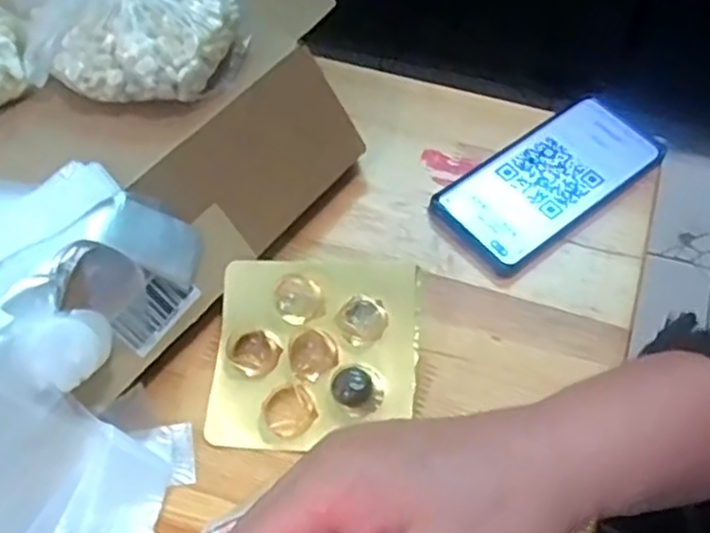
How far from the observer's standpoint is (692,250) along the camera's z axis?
3.537 feet

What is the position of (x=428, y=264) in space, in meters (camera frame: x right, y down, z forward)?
(0.048, -0.002, 0.473)

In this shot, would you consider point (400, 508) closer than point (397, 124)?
Yes

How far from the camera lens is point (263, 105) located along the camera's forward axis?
0.462m

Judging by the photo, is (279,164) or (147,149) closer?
(147,149)

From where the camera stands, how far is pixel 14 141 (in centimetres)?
42.8

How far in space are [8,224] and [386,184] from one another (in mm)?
243

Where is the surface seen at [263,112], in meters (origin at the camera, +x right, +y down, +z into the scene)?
(-0.058, -0.098, 0.463)

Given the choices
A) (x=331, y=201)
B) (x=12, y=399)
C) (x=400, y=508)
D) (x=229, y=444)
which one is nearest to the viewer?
(x=400, y=508)

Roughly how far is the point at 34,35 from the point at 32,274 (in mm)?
154

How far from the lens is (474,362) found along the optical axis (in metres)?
0.434

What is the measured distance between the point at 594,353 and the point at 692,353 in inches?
5.91

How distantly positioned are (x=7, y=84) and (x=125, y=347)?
170mm

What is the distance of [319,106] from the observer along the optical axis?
0.478m

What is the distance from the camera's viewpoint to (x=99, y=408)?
1.305 feet

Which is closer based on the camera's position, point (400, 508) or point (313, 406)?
point (400, 508)

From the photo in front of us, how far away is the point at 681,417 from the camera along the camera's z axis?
0.861 feet

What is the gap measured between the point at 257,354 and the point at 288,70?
7.13 inches

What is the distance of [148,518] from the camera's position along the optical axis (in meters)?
0.386

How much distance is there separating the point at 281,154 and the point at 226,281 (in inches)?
3.69

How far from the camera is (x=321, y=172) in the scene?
18.84 inches

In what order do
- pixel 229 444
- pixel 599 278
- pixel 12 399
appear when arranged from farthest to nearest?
pixel 599 278 → pixel 229 444 → pixel 12 399

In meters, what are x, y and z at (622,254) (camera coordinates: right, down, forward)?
(0.176, -0.008, 0.470)
